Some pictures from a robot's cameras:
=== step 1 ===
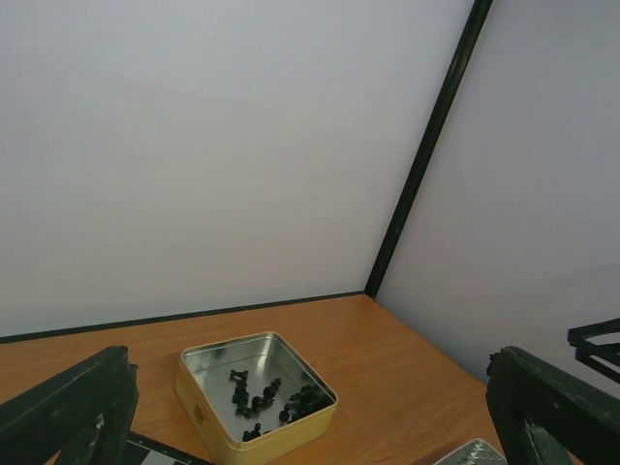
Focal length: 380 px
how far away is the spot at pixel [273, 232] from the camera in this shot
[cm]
81.8 cm
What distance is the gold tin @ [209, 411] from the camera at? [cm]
47.8 cm
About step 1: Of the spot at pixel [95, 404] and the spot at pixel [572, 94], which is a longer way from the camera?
the spot at pixel [572, 94]
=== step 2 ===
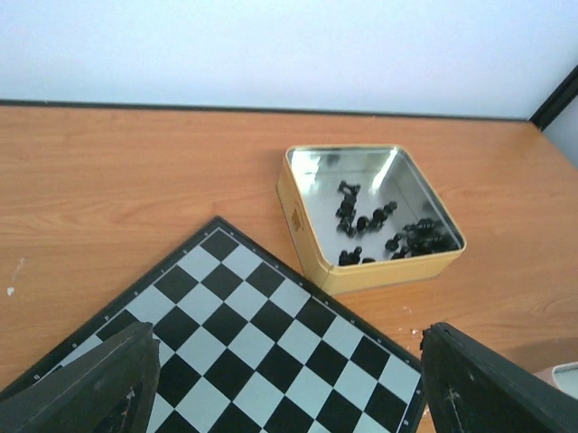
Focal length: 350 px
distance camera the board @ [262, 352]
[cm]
32.0 cm
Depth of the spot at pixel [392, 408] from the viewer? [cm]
31.2 cm
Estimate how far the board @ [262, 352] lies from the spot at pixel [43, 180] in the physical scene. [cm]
32.4 cm
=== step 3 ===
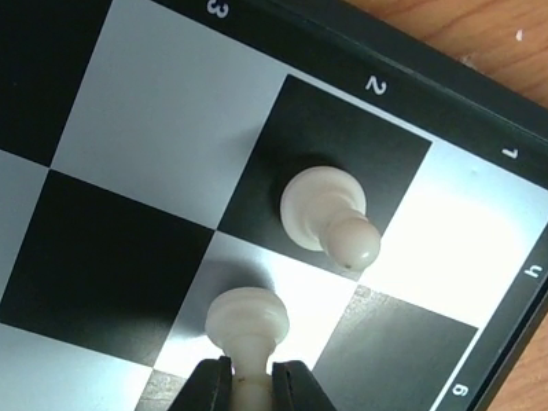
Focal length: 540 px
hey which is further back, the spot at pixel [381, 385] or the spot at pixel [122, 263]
the spot at pixel [381, 385]
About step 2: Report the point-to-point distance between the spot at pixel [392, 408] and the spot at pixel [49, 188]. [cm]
43.1 cm
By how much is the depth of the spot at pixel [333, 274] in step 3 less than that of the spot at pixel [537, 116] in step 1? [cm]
68.6 cm
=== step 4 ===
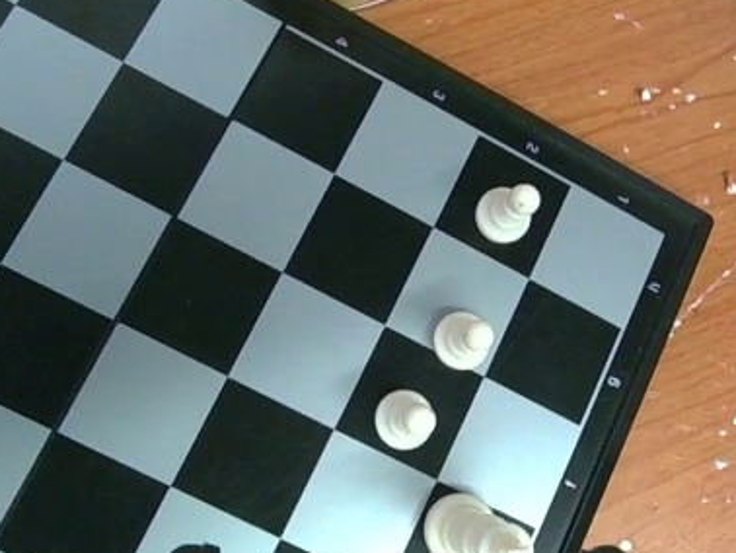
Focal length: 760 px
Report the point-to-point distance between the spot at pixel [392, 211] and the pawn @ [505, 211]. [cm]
3.1 cm
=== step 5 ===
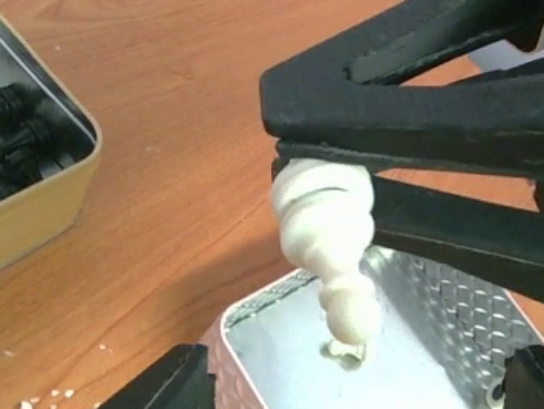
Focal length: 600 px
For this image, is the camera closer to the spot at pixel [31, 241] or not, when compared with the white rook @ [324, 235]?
no
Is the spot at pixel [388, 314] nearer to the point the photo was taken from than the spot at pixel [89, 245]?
no
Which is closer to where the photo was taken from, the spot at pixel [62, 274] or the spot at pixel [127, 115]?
the spot at pixel [62, 274]
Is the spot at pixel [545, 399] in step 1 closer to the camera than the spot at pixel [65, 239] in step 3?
yes
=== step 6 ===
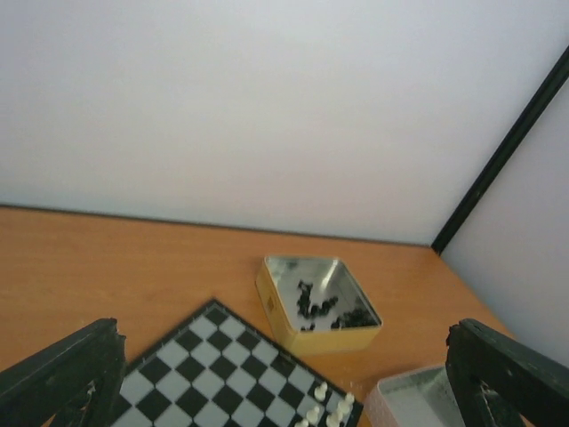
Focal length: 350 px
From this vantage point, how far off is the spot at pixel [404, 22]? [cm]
65.6 cm
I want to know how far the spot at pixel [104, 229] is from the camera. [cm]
65.5 cm
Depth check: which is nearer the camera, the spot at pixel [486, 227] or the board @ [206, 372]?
the board @ [206, 372]
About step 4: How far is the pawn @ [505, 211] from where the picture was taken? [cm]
21.1 cm
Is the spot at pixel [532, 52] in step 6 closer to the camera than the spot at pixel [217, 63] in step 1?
no
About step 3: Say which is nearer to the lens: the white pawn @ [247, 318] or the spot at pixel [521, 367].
the white pawn @ [247, 318]
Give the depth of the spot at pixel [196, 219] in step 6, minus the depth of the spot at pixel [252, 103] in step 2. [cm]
18.6 cm
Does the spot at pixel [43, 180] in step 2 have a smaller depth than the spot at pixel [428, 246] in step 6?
yes
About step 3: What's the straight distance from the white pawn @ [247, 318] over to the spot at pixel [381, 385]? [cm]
3.8 cm
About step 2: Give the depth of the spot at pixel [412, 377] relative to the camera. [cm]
33.2 cm
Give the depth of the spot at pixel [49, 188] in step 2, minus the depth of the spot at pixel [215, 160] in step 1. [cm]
-26.1 cm
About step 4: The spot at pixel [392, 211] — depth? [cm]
21.6 cm
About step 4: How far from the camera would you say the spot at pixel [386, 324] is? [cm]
21.0 cm
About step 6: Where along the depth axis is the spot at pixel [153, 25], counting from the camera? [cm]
55.0 cm
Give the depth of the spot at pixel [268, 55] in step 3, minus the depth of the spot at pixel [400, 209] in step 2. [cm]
-39.8 cm
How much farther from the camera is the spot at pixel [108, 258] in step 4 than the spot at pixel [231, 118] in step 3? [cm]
10.7 cm
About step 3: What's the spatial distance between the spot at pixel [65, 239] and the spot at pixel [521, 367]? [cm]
12.3 cm
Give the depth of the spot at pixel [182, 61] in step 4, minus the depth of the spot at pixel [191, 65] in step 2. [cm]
-31.6 cm
